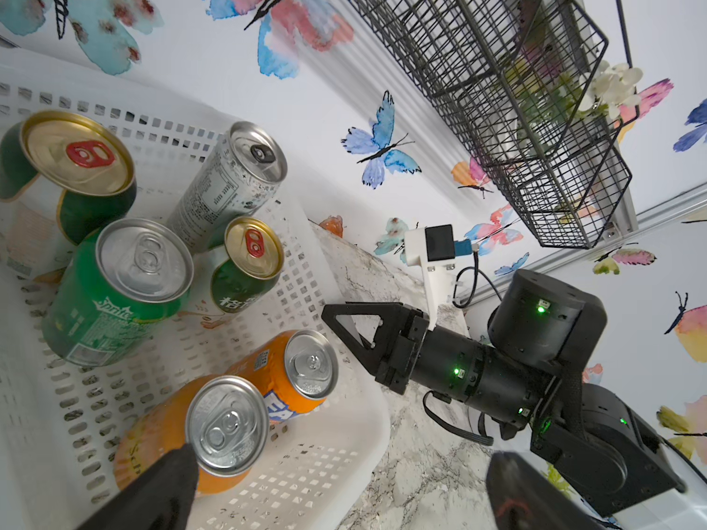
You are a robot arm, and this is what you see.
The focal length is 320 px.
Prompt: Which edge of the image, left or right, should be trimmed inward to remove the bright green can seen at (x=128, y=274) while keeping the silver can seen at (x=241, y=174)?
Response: left

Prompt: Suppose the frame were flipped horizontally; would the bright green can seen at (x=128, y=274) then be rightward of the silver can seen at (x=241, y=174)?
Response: yes

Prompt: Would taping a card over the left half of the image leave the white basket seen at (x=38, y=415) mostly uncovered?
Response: no

